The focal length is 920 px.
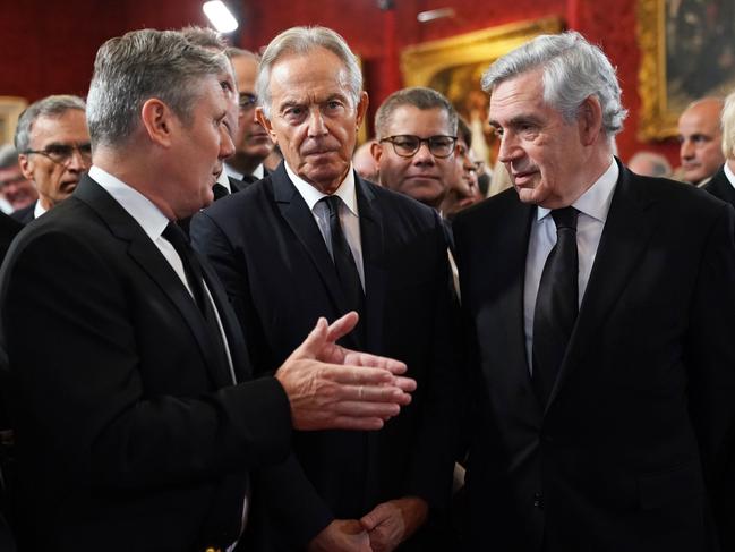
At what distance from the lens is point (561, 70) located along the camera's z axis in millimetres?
2404

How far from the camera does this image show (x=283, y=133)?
8.47 feet

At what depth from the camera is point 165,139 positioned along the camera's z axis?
78.0 inches

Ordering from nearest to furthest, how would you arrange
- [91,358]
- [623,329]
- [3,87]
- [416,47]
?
[91,358] < [623,329] < [416,47] < [3,87]

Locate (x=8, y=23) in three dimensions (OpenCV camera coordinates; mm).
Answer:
(-4410, -3102, 11305)

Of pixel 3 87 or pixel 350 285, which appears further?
pixel 3 87

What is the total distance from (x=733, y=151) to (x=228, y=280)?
199 centimetres

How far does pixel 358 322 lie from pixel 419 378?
0.84 feet

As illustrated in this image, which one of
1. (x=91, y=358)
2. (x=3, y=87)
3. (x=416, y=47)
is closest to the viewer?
(x=91, y=358)

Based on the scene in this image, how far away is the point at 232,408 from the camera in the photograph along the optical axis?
6.02ft

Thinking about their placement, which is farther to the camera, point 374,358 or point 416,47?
point 416,47

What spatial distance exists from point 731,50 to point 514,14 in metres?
2.07

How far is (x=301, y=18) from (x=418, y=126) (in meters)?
7.17

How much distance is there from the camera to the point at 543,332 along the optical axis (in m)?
2.34

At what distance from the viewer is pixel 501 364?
2.42 m

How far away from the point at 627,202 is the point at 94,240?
1353 millimetres

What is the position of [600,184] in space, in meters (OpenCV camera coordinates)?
(0.62, -0.24, 2.45)

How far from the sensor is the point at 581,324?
7.49 feet

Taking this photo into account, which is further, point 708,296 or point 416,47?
point 416,47

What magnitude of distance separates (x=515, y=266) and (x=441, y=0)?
271 inches

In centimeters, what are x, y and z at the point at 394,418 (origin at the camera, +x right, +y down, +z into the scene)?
(7, 39, 249)

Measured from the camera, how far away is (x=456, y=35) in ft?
28.6

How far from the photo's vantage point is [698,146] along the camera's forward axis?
5.28 m
